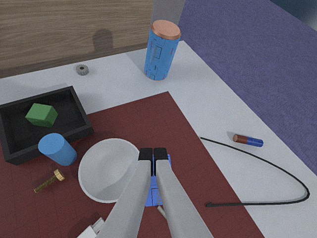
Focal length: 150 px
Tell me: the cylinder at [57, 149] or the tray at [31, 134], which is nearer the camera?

The cylinder

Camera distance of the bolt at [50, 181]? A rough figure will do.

~220 mm

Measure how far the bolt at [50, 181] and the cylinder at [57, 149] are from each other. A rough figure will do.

~66 mm

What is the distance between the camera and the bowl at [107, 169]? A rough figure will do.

~252 mm

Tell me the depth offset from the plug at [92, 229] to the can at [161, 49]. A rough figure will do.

~106 mm

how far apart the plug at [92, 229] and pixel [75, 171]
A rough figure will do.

~92 mm

